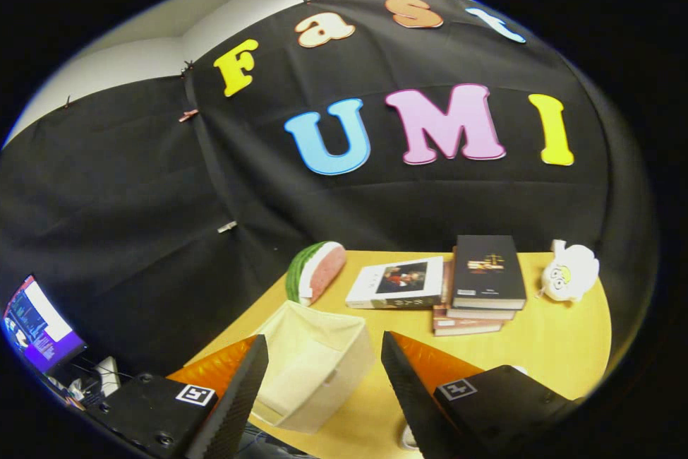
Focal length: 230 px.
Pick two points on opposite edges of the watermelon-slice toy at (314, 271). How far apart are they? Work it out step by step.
Physical span ≈ 15.2 cm
Opposite edges: (294, 256), (330, 283)
Span in pixels = √((330 − 294)² + (283 − 256)²) = 45 px
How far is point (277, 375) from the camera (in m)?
0.463
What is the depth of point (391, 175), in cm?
77.3
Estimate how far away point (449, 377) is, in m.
0.077
